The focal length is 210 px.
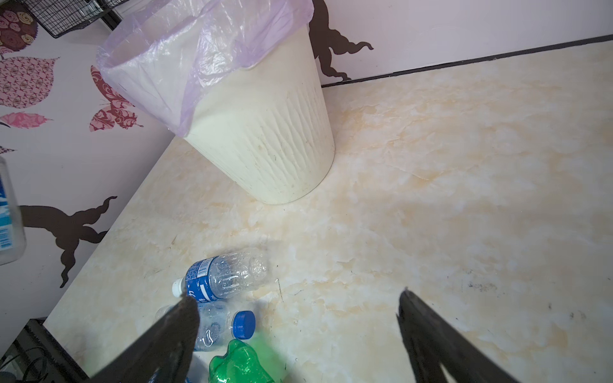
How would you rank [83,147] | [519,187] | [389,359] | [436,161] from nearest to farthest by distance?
[389,359] → [519,187] → [436,161] → [83,147]

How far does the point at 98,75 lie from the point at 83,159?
235 mm

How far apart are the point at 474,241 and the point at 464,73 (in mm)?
327

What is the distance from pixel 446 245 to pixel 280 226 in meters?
0.258

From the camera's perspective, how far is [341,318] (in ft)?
0.938

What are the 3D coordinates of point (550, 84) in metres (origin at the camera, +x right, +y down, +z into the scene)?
(0.408, -0.145, 0.345)

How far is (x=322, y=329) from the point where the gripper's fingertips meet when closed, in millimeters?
239

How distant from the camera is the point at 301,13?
23.3 centimetres

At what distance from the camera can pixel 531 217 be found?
266 millimetres

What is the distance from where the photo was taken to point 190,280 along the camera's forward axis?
33.6 centimetres

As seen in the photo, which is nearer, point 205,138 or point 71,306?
point 205,138

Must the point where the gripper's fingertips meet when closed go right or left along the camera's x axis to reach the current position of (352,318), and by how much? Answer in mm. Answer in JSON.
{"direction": "right", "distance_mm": 73}

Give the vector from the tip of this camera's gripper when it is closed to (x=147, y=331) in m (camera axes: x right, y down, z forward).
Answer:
(-0.050, -0.003, -0.021)

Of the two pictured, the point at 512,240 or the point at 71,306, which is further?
the point at 71,306

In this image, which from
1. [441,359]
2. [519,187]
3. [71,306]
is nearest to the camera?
[441,359]

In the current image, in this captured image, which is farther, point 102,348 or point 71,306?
point 71,306

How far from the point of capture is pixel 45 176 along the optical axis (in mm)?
550

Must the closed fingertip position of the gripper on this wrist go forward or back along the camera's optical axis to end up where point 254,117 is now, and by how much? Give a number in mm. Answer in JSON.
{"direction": "forward", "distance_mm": 166}

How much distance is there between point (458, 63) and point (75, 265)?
1084 millimetres

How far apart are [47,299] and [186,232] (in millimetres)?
453

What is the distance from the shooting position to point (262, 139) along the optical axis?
0.289 meters

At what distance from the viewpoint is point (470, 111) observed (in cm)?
37.6

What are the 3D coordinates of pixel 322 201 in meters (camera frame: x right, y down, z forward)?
(0.045, 0.034, 0.394)

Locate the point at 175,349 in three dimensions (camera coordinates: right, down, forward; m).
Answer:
(-0.045, 0.059, 0.080)

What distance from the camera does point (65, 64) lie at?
22.49 inches

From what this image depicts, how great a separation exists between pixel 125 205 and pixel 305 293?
0.697 metres

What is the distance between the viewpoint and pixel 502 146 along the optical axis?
1.060 feet
